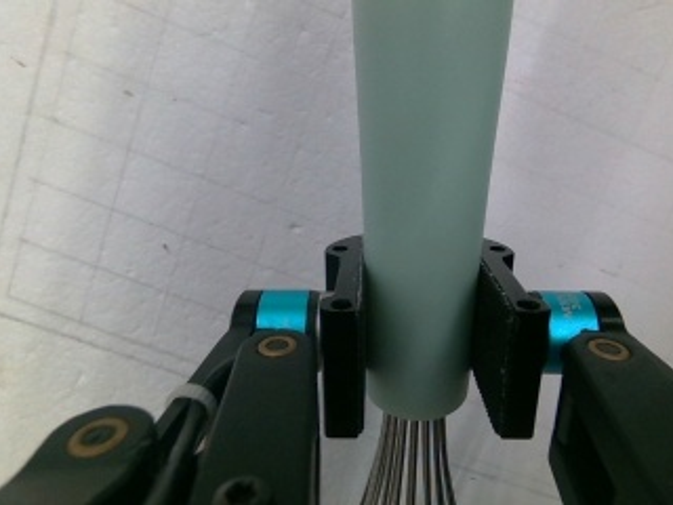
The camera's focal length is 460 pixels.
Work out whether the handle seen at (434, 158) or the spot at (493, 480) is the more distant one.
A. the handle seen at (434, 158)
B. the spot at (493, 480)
B
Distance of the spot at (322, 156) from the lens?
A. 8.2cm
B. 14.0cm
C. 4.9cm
B
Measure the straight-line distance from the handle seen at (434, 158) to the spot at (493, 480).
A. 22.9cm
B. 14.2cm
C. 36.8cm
B
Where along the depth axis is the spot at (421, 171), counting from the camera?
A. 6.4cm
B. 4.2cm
A
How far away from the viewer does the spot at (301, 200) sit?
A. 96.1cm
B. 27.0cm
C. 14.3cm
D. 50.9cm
C
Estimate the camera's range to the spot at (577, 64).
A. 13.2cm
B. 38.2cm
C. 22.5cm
A
